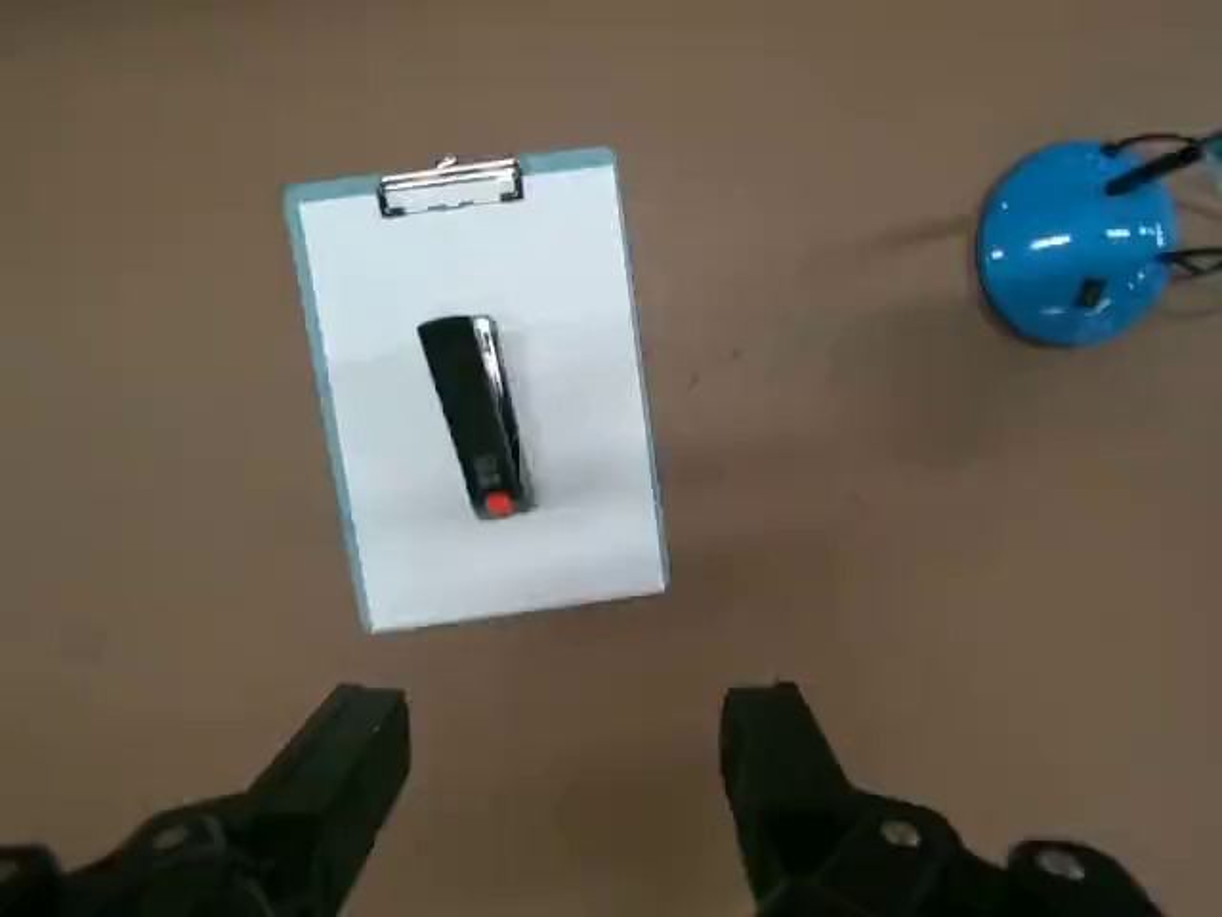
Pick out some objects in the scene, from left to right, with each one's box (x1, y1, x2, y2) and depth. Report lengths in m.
clipboard with white paper: [284, 149, 668, 630]; 0.494 m
black stapler: [418, 315, 529, 520]; 0.428 m
blue desk lamp: [976, 132, 1222, 346]; 0.495 m

